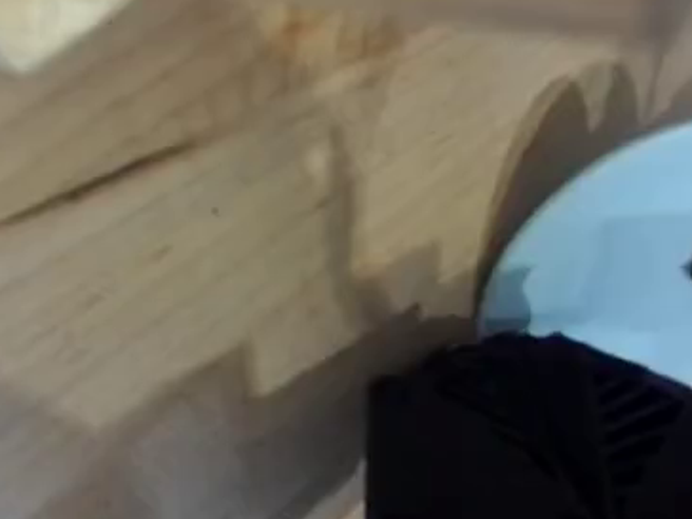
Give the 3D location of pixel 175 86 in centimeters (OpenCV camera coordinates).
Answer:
(-2.4, -2.4, 9.8)

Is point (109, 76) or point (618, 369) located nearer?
point (109, 76)

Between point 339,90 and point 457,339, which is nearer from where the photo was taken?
point 339,90

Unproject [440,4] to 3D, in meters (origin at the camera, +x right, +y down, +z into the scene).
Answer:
(0.018, -0.048, 0.134)

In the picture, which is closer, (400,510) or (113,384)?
(113,384)

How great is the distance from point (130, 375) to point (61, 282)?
21 mm

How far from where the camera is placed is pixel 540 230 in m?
0.187

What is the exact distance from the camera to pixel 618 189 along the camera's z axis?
183mm

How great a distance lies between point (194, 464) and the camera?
12.7 cm

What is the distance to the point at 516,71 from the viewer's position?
166 mm

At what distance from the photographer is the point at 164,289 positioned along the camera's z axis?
0.354 ft

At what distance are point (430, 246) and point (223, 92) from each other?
0.242ft

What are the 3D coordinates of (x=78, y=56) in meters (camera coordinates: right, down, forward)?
(-0.033, -0.025, 0.086)

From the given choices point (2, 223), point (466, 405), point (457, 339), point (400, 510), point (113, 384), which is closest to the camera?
point (2, 223)

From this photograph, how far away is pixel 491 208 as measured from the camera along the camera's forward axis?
0.177 meters

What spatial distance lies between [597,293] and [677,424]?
0.175ft

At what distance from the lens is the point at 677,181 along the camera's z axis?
186 millimetres

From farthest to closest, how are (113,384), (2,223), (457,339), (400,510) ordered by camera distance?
(457,339) > (400,510) > (113,384) > (2,223)

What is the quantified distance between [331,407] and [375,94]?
6.9 cm

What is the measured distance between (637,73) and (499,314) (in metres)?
0.097

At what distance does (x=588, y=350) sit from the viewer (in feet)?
0.575

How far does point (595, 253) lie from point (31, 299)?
149mm

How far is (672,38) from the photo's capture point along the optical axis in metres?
0.234
